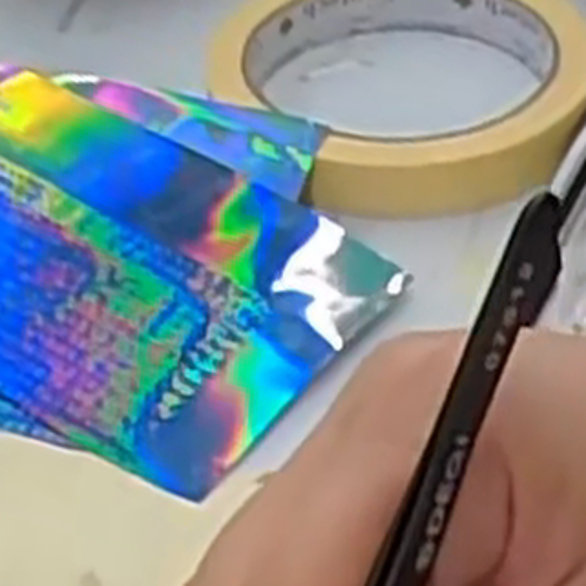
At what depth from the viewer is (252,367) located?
0.297 m

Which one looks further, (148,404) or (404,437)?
(148,404)

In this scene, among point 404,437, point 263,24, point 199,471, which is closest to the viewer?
point 404,437

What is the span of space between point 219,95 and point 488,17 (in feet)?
0.262

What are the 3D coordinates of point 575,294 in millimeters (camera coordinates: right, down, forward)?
(62, 0, 317)

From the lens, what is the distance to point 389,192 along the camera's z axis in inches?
13.33

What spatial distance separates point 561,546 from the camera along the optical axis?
0.599ft

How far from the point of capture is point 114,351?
30.5 centimetres

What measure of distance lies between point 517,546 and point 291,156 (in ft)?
0.566

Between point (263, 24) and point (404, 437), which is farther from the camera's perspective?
point (263, 24)

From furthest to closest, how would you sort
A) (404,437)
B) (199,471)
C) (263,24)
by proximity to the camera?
(263,24)
(199,471)
(404,437)

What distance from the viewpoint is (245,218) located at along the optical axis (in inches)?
12.85

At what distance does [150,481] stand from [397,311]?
2.64 inches

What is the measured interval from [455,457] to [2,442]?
144mm

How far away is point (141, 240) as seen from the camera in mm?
323

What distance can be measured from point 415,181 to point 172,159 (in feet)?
0.186

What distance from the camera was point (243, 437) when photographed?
0.286 meters

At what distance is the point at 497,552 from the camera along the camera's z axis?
0.182 meters

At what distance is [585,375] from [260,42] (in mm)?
221

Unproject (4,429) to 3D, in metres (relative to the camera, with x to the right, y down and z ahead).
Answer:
(-0.058, 0.028, 0.295)

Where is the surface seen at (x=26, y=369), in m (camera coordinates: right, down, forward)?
(-0.056, 0.016, 0.305)

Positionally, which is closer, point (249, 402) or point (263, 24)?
point (249, 402)
